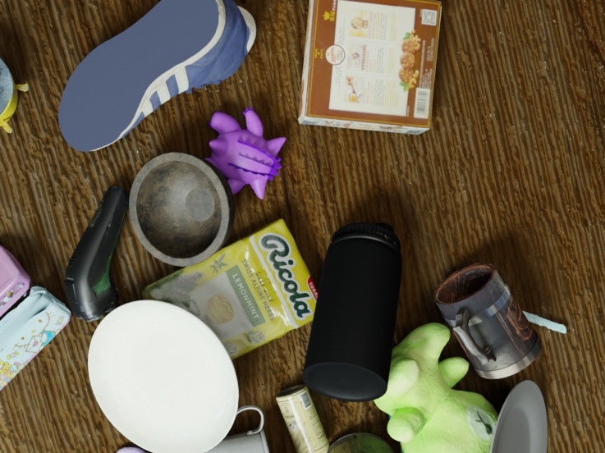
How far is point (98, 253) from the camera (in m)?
0.807
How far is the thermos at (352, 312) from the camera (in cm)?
80.7
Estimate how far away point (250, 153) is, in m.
0.804
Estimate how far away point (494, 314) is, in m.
0.794
